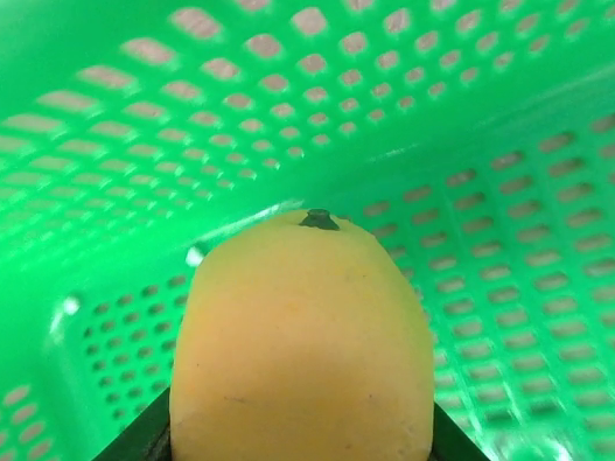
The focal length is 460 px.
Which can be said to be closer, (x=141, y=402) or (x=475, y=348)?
(x=475, y=348)

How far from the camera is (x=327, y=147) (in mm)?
117

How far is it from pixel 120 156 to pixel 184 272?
0.065m

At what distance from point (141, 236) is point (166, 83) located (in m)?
0.074

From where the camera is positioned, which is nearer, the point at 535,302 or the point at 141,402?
the point at 535,302

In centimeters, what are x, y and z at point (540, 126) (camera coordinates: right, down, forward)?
(5.7, -2.5, 11.6)

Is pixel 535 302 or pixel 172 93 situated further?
pixel 535 302

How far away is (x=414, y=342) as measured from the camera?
0.084 m

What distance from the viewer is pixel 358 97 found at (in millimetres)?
98

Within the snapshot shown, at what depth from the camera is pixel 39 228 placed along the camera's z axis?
11.1 centimetres

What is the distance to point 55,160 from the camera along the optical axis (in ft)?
0.280

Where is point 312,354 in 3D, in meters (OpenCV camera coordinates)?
(0.001, 0.020, 0.075)

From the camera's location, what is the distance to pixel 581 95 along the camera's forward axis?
0.112 metres

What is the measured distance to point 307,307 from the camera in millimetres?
77

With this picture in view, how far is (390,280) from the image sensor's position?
0.286 feet

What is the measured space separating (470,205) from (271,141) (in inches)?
2.19

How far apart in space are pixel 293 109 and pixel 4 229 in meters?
0.074

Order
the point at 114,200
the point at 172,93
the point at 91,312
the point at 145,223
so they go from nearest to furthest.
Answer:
1. the point at 172,93
2. the point at 114,200
3. the point at 145,223
4. the point at 91,312

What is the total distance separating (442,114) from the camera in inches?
4.52

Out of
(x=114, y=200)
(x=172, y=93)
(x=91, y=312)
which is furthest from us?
(x=91, y=312)

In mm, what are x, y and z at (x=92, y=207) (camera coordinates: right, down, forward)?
(-53, -6, 110)

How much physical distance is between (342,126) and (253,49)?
0.128 ft

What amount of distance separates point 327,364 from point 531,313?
7.4cm
